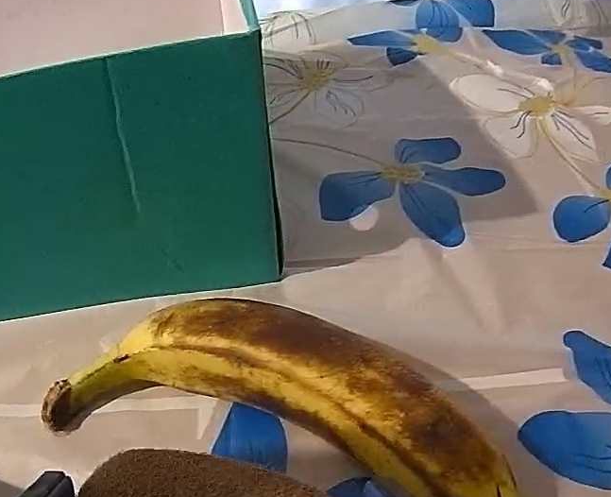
Out of the spot at 197,80 and the spot at 352,247, closest to the camera is the spot at 197,80.
Seen from the camera, the spot at 372,352 lies at a depth of 22.5 centimetres.
Looking through the camera, the spot at 468,181 is about 35.8 centimetres away.
